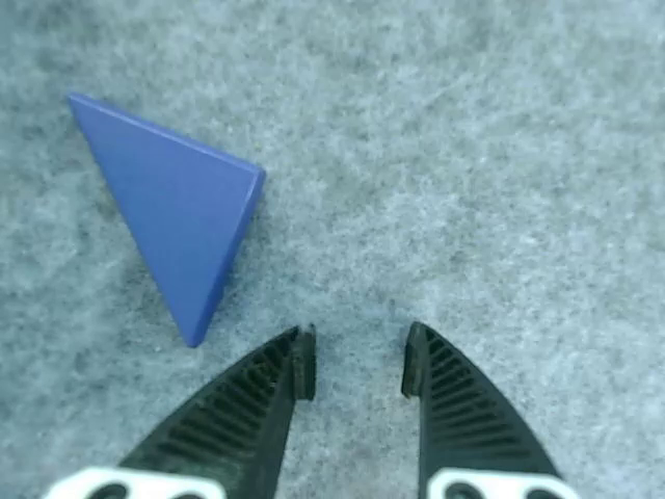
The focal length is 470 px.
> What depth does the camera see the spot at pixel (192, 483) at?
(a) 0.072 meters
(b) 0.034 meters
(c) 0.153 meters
(a)
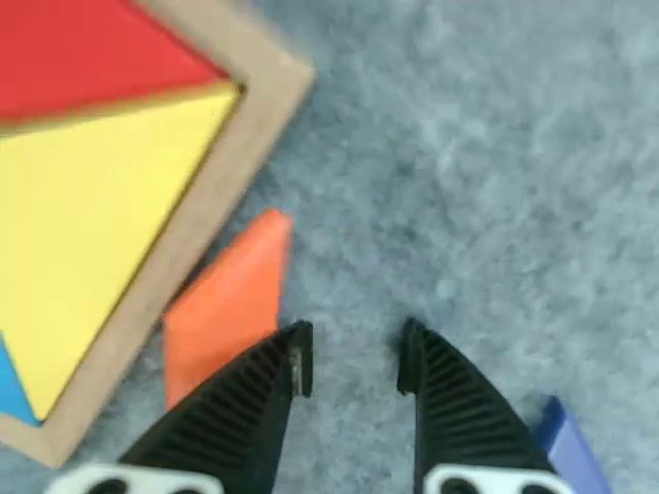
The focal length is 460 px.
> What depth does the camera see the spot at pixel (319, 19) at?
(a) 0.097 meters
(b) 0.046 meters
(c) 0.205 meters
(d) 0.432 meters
(a)
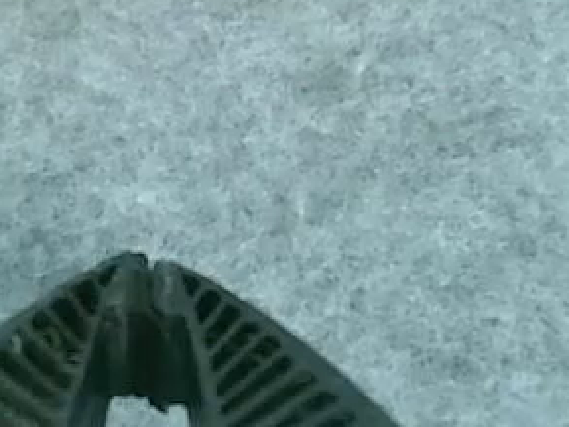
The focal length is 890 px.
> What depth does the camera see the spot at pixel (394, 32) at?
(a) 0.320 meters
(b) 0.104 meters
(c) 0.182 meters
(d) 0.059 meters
(c)
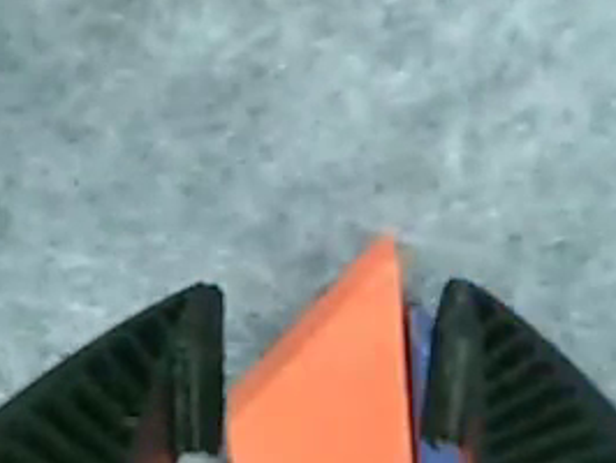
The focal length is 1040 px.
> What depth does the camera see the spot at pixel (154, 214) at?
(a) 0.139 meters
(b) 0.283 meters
(a)
